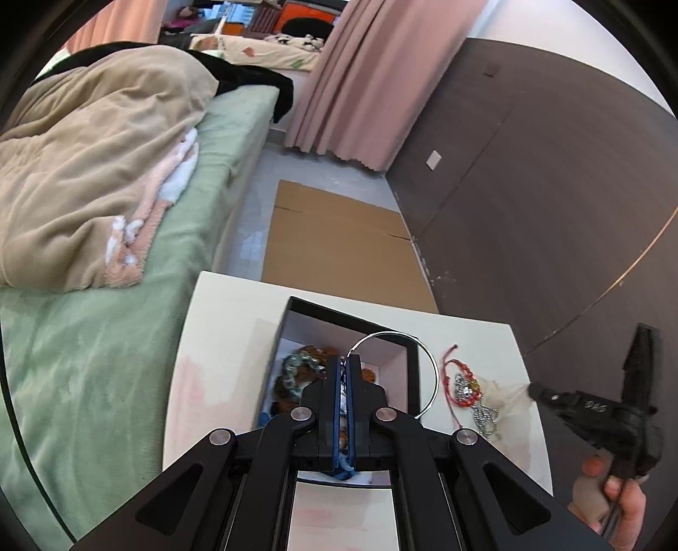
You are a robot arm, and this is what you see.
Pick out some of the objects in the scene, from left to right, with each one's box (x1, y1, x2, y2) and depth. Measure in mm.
black open box: [259, 296, 420, 487], 208 mm
brown cardboard sheet: [262, 180, 438, 313], 998 mm
red string bracelet: [442, 344, 482, 428], 243 mm

